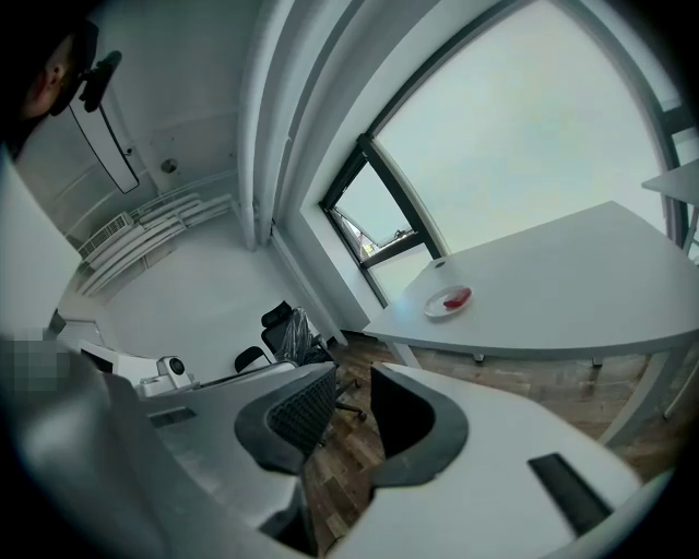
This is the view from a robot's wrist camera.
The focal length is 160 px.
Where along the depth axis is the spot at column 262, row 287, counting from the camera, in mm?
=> Maybe 2300 mm.
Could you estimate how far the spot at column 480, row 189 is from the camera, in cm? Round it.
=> It's about 77 cm away.
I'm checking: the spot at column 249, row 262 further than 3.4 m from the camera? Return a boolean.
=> false
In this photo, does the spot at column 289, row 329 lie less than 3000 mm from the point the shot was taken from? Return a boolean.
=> true
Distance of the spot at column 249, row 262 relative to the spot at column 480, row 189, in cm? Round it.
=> approx 276 cm
